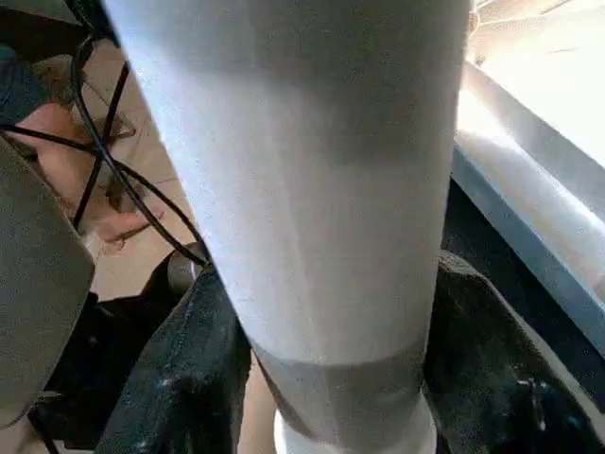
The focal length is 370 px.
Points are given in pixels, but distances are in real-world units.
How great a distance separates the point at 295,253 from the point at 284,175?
1.2 centimetres

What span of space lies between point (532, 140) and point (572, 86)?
5.3 centimetres

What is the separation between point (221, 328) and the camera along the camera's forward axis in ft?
0.22

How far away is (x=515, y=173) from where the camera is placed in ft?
0.68

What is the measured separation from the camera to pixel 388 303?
0.198ft

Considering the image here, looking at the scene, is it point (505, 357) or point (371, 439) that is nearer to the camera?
point (505, 357)

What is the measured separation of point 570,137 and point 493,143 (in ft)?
0.12

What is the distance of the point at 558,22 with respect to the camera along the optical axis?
0.831ft

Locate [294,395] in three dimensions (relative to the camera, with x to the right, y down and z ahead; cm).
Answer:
(-0.2, 3.5, 7.8)

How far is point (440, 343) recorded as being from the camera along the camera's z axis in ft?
0.26

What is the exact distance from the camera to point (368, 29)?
36mm

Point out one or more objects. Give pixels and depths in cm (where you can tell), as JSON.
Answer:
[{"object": "white tapered tube leg", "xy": [302, 218], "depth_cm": 4.8}, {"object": "tiled floor", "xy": [142, 256]}]

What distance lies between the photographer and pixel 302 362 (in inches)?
2.70

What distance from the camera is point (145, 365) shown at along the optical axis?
6.1 centimetres

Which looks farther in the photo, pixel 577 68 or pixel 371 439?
pixel 577 68

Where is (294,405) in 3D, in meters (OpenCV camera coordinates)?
(-0.002, 0.038, 0.082)

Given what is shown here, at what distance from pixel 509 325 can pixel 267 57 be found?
6.2 centimetres
